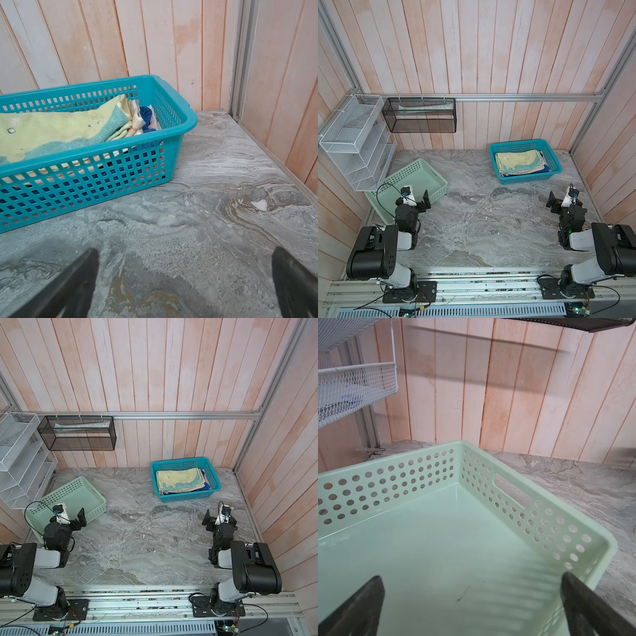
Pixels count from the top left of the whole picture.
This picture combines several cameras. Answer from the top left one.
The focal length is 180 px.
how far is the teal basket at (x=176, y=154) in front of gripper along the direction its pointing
Around 16.0 centimetres
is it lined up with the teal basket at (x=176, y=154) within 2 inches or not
Yes
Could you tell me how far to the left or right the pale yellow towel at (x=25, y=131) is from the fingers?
Left 25.1 centimetres
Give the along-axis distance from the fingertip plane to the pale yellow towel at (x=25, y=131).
Around 21.0 centimetres
